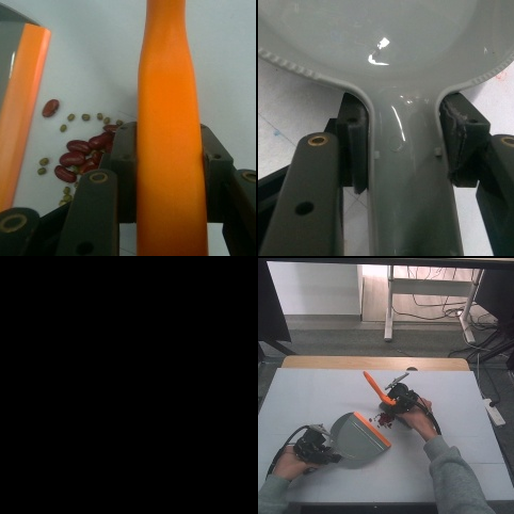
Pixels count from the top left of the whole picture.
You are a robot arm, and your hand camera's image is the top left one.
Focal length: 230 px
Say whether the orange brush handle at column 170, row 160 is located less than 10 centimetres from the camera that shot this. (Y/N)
Y
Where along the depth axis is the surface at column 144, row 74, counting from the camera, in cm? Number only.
9.2
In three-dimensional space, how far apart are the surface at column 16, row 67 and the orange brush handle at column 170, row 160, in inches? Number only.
4.8
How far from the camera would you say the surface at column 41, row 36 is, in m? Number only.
0.160
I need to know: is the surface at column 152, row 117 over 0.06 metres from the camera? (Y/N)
Y
